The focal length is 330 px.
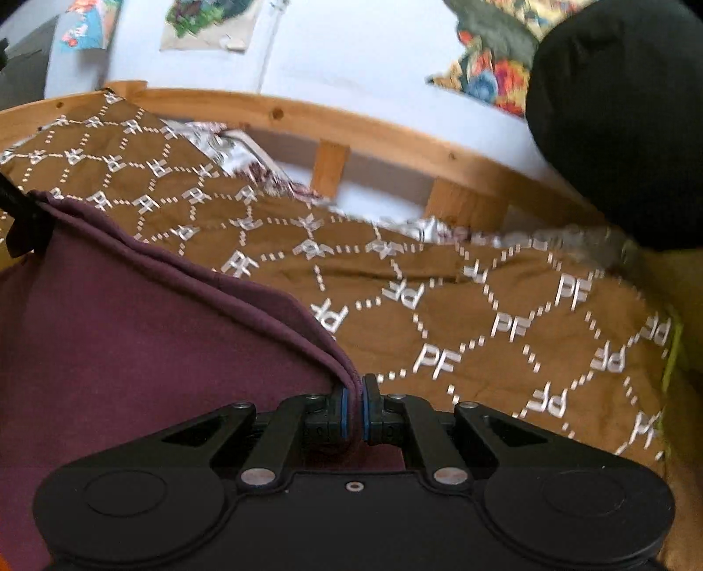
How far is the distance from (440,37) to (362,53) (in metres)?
0.134

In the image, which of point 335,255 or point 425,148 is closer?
point 335,255

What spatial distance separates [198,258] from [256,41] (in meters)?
0.468

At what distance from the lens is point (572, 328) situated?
0.807ft

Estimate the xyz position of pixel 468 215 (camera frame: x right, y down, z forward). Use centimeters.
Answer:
(17.1, -13.4, 47.2)

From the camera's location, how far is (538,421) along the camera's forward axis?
20.8 centimetres

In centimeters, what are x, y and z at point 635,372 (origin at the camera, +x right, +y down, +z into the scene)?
(24.1, 6.0, 20.3)

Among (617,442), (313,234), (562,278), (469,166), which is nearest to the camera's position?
(617,442)

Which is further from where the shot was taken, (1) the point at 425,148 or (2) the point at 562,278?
(1) the point at 425,148

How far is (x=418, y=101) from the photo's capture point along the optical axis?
46.1 centimetres

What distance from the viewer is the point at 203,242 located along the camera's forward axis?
32.6 centimetres

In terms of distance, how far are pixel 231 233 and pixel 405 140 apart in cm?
28.6

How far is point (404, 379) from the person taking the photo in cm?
25.0

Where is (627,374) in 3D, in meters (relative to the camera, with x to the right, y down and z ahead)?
(0.231, 0.061, 0.204)

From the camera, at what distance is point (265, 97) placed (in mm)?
455

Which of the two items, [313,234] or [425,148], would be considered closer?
[313,234]

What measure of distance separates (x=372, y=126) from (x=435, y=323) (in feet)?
1.075

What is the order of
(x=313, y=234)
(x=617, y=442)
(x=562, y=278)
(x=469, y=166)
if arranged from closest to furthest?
(x=617, y=442) → (x=562, y=278) → (x=313, y=234) → (x=469, y=166)

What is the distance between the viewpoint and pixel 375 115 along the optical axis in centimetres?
48.7

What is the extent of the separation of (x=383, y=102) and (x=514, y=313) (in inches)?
16.13

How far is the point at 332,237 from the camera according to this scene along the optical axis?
13.40 inches

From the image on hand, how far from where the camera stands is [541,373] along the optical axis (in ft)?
0.763

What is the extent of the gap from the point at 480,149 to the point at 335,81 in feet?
0.895
